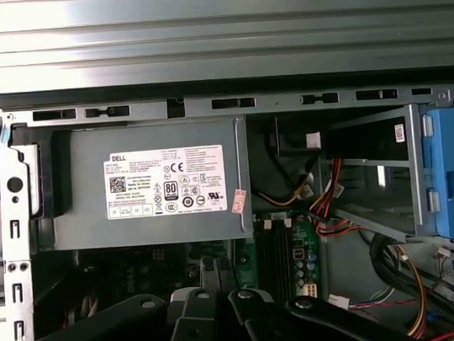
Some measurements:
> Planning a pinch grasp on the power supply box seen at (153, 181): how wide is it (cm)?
About 7.6 cm
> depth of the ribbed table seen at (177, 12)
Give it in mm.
About 382 mm
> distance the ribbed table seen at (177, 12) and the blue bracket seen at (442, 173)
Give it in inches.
About 11.8 in
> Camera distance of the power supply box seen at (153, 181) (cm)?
About 21.5 cm
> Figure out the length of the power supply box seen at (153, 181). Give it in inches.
About 4.5 in
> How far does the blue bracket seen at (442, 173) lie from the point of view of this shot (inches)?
About 8.1 in
